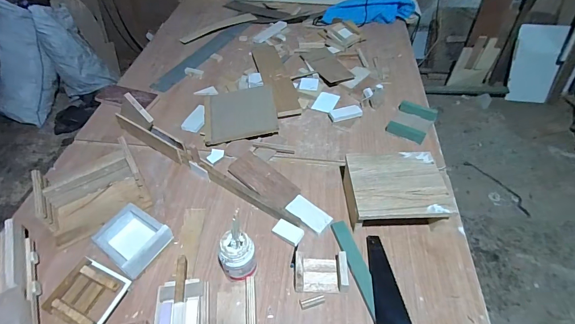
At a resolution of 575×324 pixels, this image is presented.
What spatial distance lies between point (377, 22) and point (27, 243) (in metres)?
1.569

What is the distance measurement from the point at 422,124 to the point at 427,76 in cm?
157.1

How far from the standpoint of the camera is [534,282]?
4.965 ft

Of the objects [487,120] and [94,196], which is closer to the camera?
[94,196]

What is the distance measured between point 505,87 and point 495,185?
781 mm

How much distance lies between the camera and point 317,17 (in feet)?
5.119

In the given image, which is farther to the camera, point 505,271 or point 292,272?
point 505,271

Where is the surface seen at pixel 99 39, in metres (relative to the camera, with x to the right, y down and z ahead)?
(-1.459, -0.955, 2.379)

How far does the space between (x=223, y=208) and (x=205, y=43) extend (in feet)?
2.950

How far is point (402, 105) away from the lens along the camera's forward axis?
1.134 meters

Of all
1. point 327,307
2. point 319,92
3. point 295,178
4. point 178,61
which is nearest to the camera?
point 327,307

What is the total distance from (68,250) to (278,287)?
1.751 feet

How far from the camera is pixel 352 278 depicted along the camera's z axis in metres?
0.768

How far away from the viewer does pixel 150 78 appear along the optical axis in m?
1.271

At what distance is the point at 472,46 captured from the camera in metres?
2.050

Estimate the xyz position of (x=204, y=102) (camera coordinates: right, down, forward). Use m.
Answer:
(-0.298, -0.214, 1.131)

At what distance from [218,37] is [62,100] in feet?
5.116

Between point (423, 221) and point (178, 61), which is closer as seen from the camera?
point (423, 221)

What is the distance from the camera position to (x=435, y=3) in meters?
2.277

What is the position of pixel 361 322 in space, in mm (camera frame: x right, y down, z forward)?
(151, 334, 713)

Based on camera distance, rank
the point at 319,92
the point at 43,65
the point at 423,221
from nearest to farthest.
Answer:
the point at 423,221 → the point at 319,92 → the point at 43,65

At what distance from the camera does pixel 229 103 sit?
110.5cm

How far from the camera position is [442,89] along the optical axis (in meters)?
2.363
